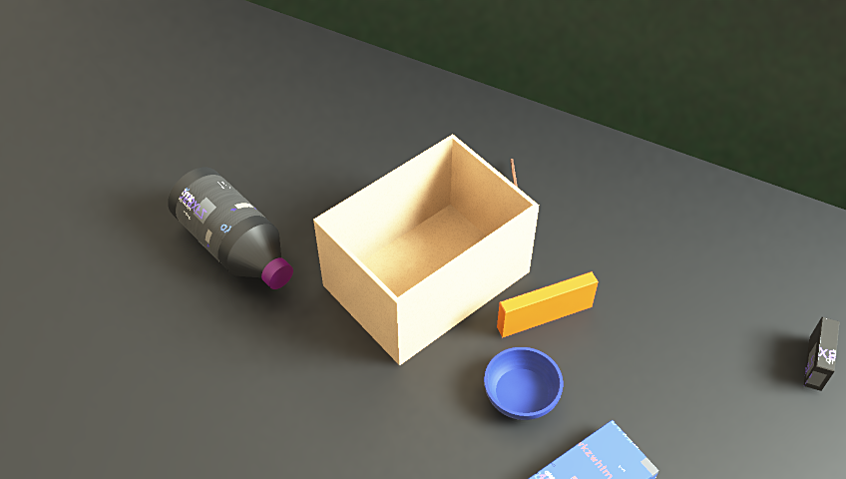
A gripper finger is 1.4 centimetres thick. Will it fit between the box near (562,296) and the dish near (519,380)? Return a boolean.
true
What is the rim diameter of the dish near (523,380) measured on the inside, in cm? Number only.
6.8
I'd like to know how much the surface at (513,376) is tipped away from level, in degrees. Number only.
0
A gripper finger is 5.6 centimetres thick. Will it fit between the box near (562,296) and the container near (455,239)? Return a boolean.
false
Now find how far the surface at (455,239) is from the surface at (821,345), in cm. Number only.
37.8
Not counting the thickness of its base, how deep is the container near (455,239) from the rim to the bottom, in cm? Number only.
10.4
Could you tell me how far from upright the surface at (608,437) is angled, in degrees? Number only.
90
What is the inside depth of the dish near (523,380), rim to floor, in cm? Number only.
2.0
